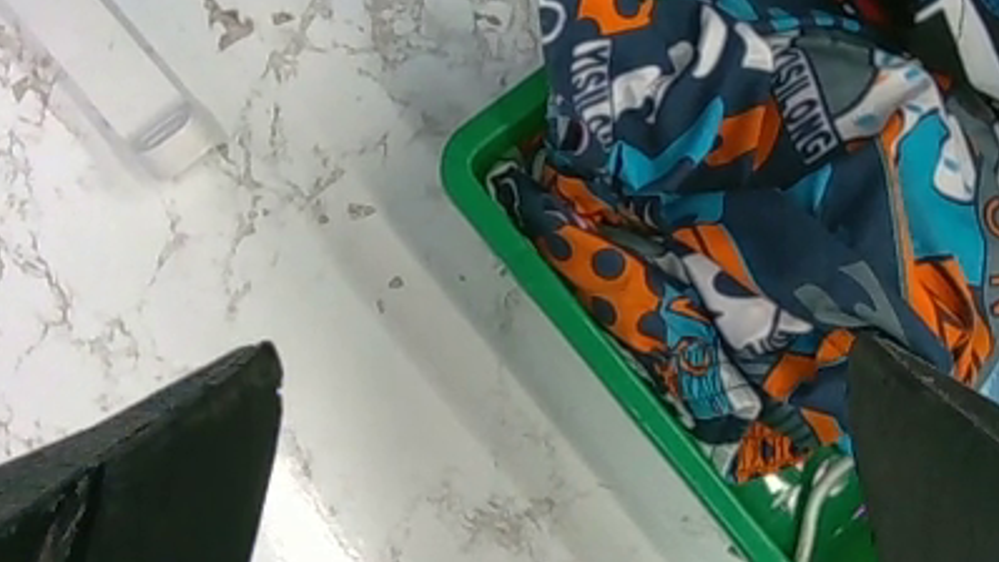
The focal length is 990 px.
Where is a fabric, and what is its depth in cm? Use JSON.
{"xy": [754, 186], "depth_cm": 36.0}
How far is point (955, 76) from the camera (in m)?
0.364
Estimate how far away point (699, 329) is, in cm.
36.5
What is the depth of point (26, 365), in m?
0.382
